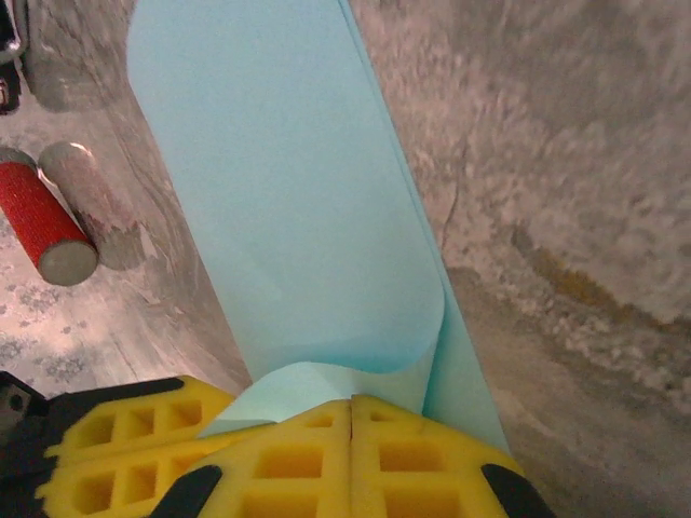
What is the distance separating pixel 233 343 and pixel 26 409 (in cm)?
7.9

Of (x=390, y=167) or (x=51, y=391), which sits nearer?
(x=390, y=167)

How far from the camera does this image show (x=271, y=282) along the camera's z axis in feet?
0.389

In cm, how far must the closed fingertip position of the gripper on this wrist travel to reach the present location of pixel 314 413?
1.4

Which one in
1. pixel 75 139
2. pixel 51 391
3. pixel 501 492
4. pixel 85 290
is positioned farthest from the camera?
pixel 51 391

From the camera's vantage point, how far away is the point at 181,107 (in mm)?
129

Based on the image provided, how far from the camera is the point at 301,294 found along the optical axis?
108 mm

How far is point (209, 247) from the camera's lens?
0.144m

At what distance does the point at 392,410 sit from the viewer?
0.082m

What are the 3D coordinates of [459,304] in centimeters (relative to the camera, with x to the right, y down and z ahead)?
(1.9, 0.8, 7.0)

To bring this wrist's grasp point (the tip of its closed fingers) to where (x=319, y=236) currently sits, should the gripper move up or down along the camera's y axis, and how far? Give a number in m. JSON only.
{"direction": "up", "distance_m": 0.040}

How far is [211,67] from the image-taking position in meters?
0.109

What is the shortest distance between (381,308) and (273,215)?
0.039 m

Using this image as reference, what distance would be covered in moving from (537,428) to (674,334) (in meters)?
0.026

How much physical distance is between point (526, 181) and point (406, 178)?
0.068ft

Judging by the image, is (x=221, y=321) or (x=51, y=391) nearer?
(x=221, y=321)

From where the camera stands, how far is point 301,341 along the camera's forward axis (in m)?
0.116

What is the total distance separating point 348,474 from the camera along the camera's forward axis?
0.207ft

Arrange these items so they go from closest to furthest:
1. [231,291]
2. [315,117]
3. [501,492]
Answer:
[501,492] < [315,117] < [231,291]

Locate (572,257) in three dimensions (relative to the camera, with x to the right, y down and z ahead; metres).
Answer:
(0.029, 0.000, 0.054)

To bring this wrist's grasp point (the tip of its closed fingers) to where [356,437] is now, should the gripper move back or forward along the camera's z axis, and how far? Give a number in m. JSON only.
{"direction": "back", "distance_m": 0.021}

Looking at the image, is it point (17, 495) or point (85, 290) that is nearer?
point (17, 495)

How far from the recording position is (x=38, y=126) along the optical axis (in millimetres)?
365

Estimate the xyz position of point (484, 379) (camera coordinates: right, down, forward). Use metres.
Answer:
(0.023, 0.020, 0.070)

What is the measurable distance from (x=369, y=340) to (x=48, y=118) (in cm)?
34.5

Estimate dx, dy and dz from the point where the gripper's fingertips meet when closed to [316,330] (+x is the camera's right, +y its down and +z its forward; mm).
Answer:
(-9, -17, 15)
